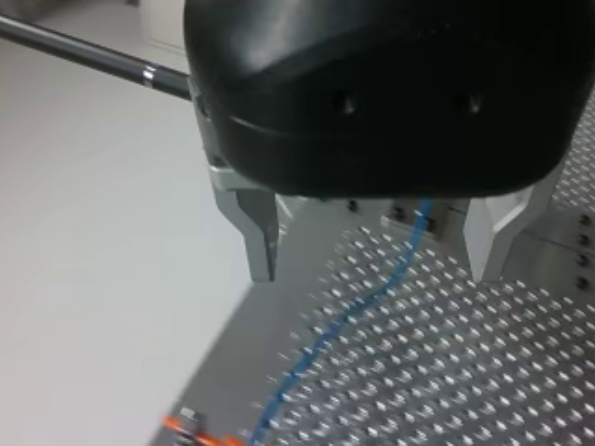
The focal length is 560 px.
- Would you say pixel (527, 290) is behind pixel (406, 420), depth-wise, from the camera's view? True or false?
- True.
- Tell me the distance from the viewpoint to pixel (365, 391).
- Approximately 379 millimeters.
- Would you say pixel (233, 329) lies more than 900 millimeters from where the camera is? True or false?
- False.
- what is distance between pixel (527, 290) and pixel (365, 391)
- Approximately 178 millimeters.
- Depth check: which is nearer the camera, pixel (528, 376) or pixel (82, 222)?
- Pixel (528, 376).
- How far away does pixel (75, 99) sit from the point where this was shot?
- Approximately 1639 millimeters.
- dist pixel (406, 420) to pixel (82, 222)?
- Approximately 1094 millimeters.
